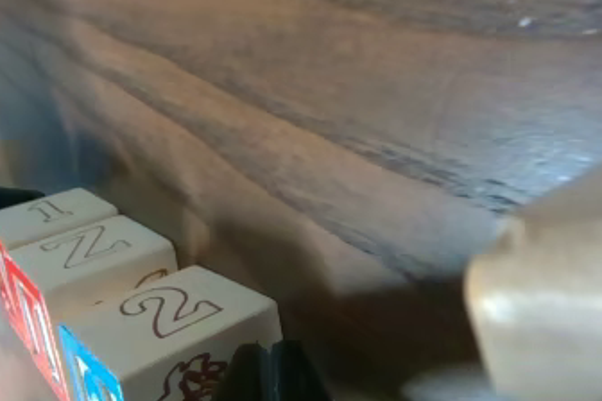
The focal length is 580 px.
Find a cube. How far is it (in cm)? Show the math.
Position in the image: (90, 264)
Edges: (29, 348), (124, 218)
Size in pixels = sqrt((124 - 29)**2 + (348 - 218)**2) = 161 px
Real size ~ 3.7 cm
Distance = focal length * real size / size in pixels = 580 * 3.7 / 161 = 13.3 cm
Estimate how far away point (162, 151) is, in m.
0.120
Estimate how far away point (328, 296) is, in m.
0.088
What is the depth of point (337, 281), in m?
0.085
